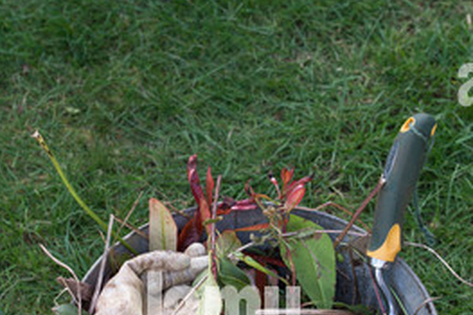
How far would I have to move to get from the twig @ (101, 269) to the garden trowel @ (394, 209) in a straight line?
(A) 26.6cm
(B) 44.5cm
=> A
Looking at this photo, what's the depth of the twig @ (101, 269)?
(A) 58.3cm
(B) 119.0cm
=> B
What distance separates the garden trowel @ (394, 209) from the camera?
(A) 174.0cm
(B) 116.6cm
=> B
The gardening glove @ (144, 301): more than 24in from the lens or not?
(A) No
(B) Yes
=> B
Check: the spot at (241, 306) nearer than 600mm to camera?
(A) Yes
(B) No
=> B
